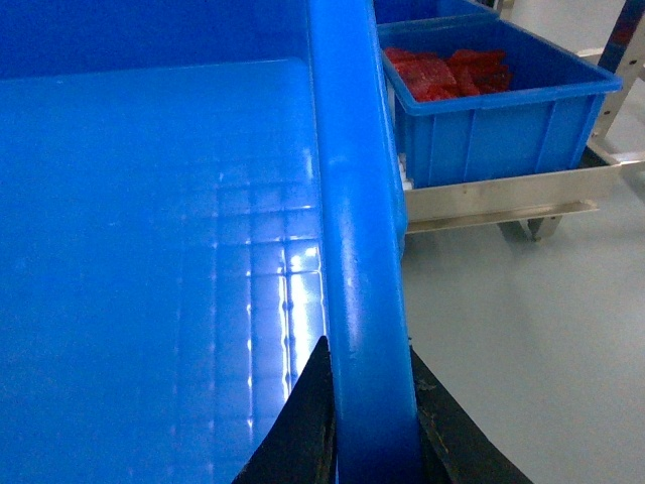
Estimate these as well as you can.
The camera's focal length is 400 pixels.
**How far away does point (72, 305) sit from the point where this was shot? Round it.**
24 cm

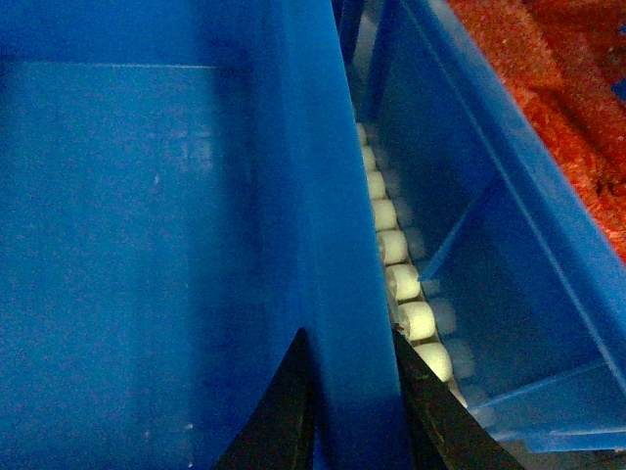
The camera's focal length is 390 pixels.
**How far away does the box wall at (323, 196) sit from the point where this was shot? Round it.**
9 cm

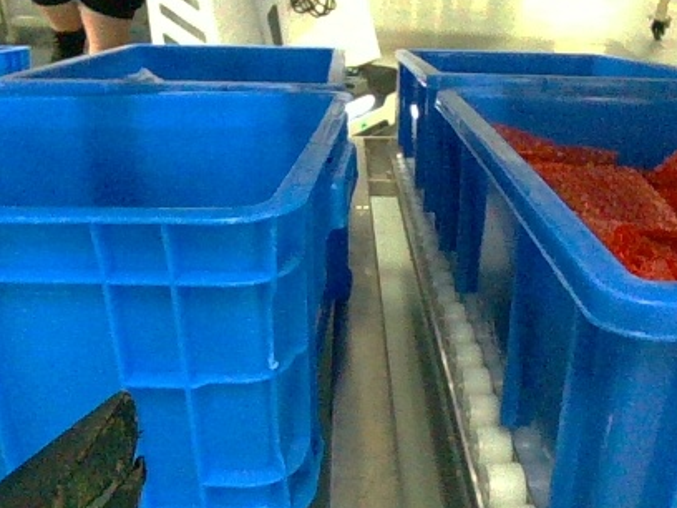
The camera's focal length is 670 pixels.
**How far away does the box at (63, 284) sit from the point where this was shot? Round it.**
27 cm

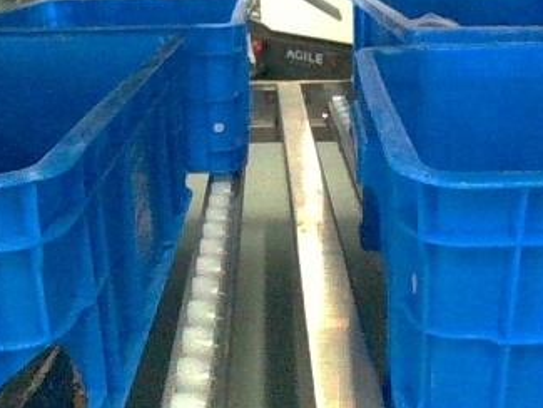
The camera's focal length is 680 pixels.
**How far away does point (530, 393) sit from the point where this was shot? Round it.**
31 cm

